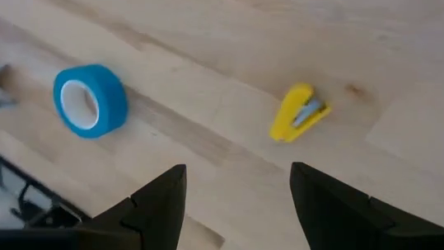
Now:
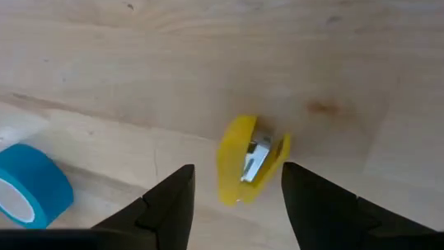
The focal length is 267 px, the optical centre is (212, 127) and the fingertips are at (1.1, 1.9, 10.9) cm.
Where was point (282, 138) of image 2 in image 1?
[323, 104]
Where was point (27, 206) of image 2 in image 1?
[94, 114]
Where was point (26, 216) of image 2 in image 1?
[86, 122]
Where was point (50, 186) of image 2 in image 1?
[116, 105]
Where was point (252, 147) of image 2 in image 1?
[308, 101]
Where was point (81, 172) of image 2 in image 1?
[145, 100]
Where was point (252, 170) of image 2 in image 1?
[299, 119]
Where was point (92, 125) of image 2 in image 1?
[179, 64]
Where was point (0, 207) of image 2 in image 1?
[62, 110]
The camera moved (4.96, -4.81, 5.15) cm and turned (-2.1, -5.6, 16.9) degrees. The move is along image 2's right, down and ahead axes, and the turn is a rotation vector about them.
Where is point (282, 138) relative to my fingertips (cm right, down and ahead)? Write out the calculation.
Same point in image 1: (323, 104)
Lens distortion: small
Corrected for the turn = (323, 104) rotated by (2.1, 5.6, -16.9) degrees = (342, 56)
Disparity in y = 56 - 138 = -82 px
Pixels from centre = 56 - 127 = -71 px
Depth = (focal length * move down - pixels from centre * move ahead) / disparity = (267 * (-4.81) - (-71) * 5.15) / (-82) = (-1284.27 - (-365.65)) / (-82) = -918.62 / (-82) = 11.2 cm
Right of the camera = (x - centre x) * depth / focal length = (282 - 212) * 11.2 / 267 = 2.9 cm
Down from the camera = (y - centre y) * depth / focal length = (138 - 127) * 11.2 / 267 = 0.5 cm
Offset = (right, down, depth) - fingertips = (2.9, 0.5, 11.2) - (1.1, 1.9, 10.9) = (1.8, -1.4, 0.3) cm
Between the fingers? maybe
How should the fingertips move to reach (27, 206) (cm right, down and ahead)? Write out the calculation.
Same point in image 1: (94, 114)
Lens distortion: small
Corrected for the turn = (94, 114) rotated by (2.1, 5.6, -16.9) degrees = (123, 135)
Disparity in x = 123 - 27 = 96 px
Pixels from centre = 123 - 212 = -89 px
Depth = (focal length * move right - pixels from centre * move ahead) / disparity = (267 * 4.96 - (-89) * 5.15) / 96 = (1324.32 - (-458.35)) / 96 = 1782.67 / 96 = 18.6 cm
Right of the camera: about -13.1 cm
Down from the camera: about 5.5 cm
Offset = (right, down, depth) - fingertips = (-13.1, 5.5, 18.6) - (1.1, 1.9, 10.9) = (-14.2, 3.6, 7.7) cm
Between the fingers? no
